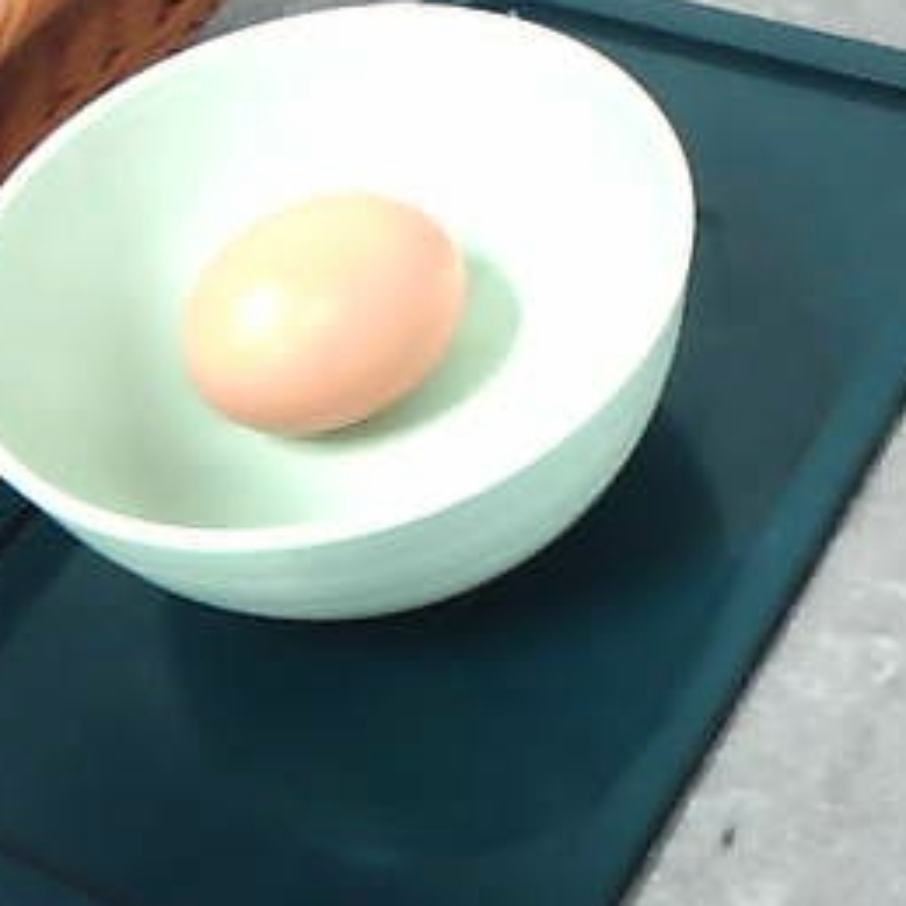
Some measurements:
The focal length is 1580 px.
Operator: I'm curious how wide the egg @ <323, 313> is. I need it in inches. Digits only.
Robot: 2.2
